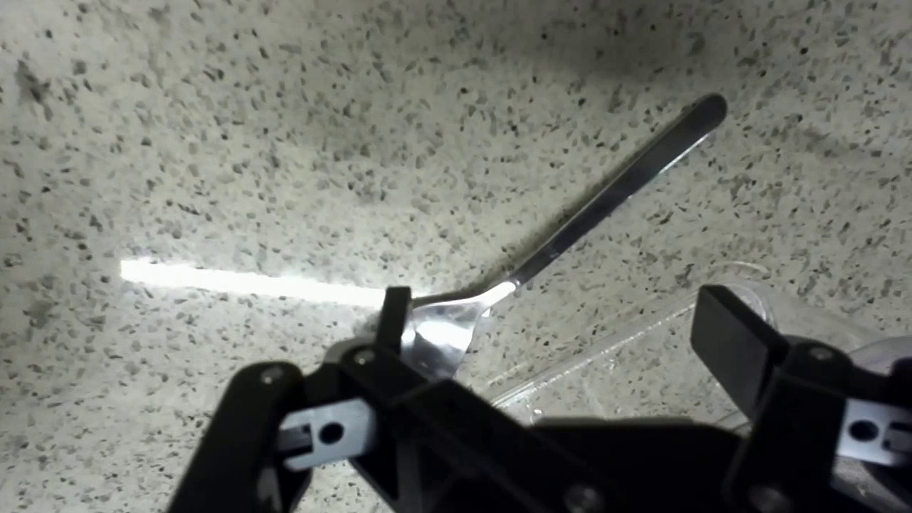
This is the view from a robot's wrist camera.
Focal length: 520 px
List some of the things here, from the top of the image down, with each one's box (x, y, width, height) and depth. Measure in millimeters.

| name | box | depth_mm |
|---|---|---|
| metal fork | [401, 94, 326, 285] | 222 |
| clear plastic container | [492, 280, 420, 232] | 251 |

